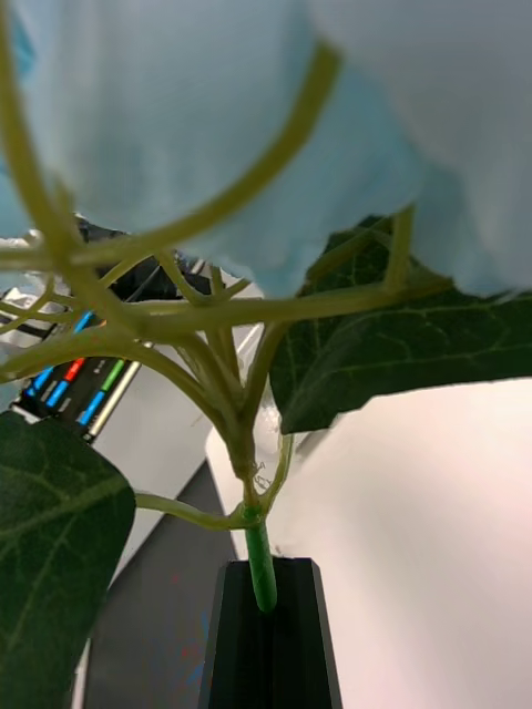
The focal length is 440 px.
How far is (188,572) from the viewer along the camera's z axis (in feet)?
7.301

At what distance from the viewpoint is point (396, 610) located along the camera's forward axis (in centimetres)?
46.5

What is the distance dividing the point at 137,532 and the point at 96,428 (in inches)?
46.58

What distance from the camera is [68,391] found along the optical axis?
1.905m

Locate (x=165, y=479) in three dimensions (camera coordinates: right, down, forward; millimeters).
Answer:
(-593, 773, 2728)

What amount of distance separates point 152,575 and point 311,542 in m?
2.258

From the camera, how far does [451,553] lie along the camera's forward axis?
453 mm

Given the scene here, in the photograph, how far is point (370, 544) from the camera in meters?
0.538

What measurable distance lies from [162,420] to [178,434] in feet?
0.505

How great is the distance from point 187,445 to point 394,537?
229.3cm

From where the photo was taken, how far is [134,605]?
8.179 feet

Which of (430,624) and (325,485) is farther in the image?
(325,485)

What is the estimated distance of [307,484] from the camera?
698mm

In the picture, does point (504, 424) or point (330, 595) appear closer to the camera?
point (504, 424)

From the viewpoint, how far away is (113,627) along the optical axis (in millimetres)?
2550

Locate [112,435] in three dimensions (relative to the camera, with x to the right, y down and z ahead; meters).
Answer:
(-0.837, 0.453, 2.462)

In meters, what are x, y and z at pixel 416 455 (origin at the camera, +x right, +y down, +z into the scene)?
(0.200, 0.129, 0.558)

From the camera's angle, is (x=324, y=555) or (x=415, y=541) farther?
(x=324, y=555)

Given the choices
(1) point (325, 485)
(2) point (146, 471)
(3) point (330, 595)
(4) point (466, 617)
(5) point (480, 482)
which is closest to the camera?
(4) point (466, 617)

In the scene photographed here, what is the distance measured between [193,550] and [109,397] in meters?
0.968

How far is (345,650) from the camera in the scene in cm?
48.8

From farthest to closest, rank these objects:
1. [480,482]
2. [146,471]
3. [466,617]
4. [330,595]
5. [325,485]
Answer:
1. [146,471]
2. [325,485]
3. [330,595]
4. [480,482]
5. [466,617]

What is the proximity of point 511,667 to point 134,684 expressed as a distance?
2.303 metres
